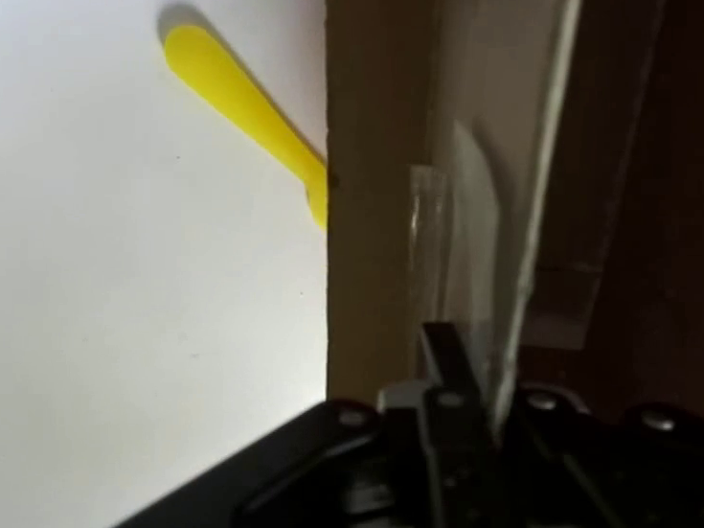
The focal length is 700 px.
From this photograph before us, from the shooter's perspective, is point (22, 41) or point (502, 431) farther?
point (22, 41)

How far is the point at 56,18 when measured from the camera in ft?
0.950

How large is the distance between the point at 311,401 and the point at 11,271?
18.0 centimetres

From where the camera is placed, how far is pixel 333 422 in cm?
11.7

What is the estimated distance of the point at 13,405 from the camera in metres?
0.376

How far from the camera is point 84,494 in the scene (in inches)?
16.40

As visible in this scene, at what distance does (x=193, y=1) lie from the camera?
11.66 inches

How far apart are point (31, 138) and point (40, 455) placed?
19.2 cm

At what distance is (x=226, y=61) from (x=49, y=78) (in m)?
0.076

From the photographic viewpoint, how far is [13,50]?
11.48 inches

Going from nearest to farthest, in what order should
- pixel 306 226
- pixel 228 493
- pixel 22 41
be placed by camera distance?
1. pixel 228 493
2. pixel 22 41
3. pixel 306 226

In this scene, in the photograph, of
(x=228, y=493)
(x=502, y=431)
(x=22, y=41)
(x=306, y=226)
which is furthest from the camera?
(x=306, y=226)

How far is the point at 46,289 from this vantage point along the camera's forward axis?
1.138 feet

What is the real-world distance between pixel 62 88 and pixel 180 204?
0.237ft

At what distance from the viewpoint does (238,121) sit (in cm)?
32.3

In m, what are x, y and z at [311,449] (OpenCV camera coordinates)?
(-0.006, 0.029, 0.109)

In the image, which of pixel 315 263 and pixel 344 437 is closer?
pixel 344 437

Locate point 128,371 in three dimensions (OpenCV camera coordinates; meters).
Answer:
(-0.123, 0.059, 0.380)

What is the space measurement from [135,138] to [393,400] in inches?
8.94

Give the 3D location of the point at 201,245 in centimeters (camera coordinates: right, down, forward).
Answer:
(-7.6, -0.9, 35.1)

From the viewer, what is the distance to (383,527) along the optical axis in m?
0.122

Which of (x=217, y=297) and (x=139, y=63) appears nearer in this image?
(x=139, y=63)

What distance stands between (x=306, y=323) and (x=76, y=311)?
121 millimetres
